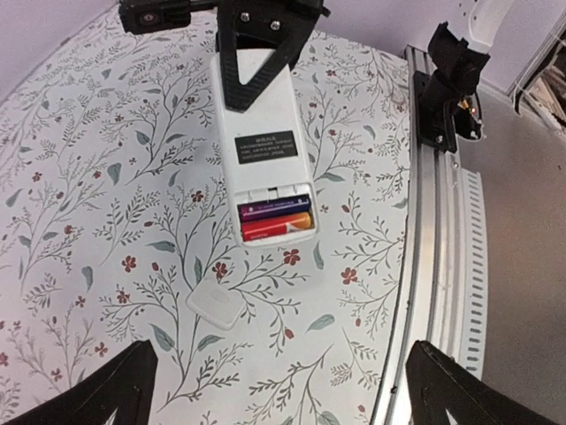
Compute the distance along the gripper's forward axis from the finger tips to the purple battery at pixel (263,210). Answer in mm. Around 97 millimeters.
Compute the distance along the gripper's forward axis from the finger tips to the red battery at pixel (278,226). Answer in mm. Around 95 millimeters.
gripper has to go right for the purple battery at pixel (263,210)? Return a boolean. False
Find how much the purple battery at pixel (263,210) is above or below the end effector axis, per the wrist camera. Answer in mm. 12 millimeters up.
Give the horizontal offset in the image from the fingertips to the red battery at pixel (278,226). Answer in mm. 2 millimeters to the left.
